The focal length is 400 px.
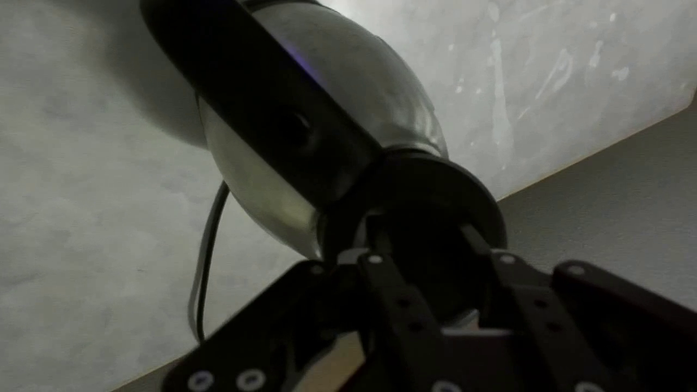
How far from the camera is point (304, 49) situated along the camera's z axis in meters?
0.225

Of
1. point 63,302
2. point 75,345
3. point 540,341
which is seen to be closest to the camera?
point 540,341

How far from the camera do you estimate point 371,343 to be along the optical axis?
10.6 cm

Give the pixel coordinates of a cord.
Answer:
(209, 234)

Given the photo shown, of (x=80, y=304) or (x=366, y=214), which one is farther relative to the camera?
(x=80, y=304)

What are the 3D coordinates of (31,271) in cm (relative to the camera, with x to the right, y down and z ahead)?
(-31.6, 7.4, 39.8)

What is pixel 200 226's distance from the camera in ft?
1.441

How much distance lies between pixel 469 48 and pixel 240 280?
0.389m

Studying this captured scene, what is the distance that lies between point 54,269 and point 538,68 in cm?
59.2

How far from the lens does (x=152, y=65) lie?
33.8 centimetres

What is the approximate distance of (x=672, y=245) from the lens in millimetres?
614

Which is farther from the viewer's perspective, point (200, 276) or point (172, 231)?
point (200, 276)

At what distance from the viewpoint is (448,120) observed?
0.490 meters

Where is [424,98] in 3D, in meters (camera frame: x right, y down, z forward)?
(0.043, -0.057, 0.230)

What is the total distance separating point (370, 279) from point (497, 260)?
0.043 meters

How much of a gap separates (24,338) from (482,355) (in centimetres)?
53.0

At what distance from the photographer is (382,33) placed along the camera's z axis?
0.398 metres

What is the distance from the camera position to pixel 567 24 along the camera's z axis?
47.8 centimetres
